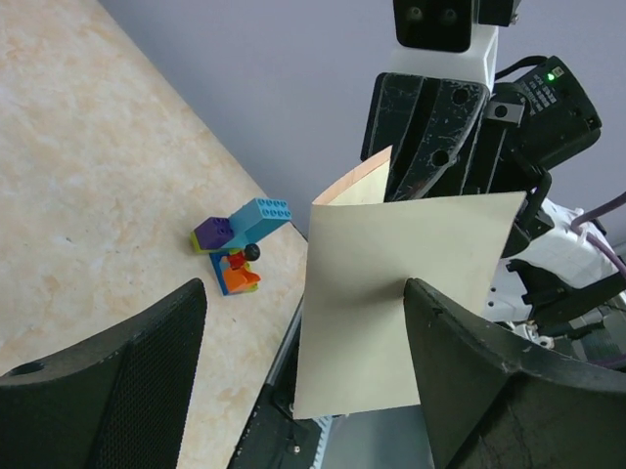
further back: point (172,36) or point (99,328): point (172,36)
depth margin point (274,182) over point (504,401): 30.9 inches
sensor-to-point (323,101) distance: 29.8 inches
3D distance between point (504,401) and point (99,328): 17.8 inches
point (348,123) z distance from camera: 30.2 inches
